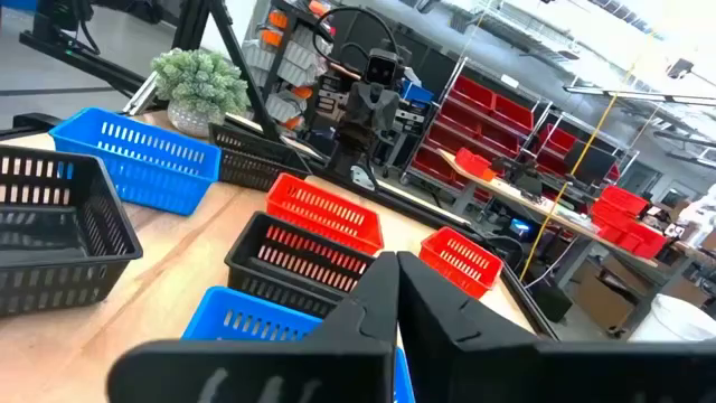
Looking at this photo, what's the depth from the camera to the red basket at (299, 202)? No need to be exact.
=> Estimated at 0.52 m.
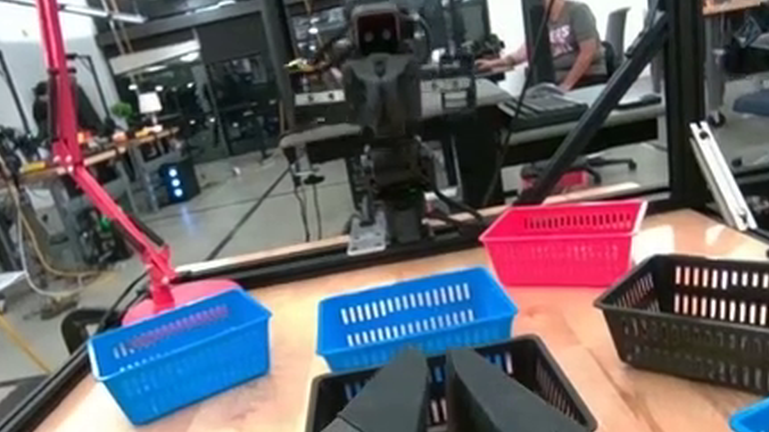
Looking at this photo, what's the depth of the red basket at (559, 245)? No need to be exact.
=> Estimated at 0.57 m.
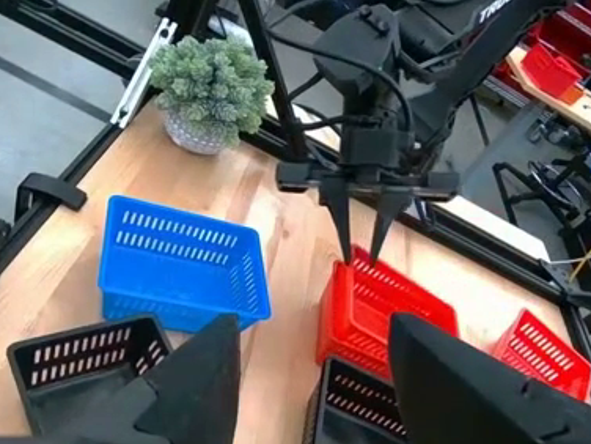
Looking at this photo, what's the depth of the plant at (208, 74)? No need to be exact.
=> Estimated at 0.58 m.
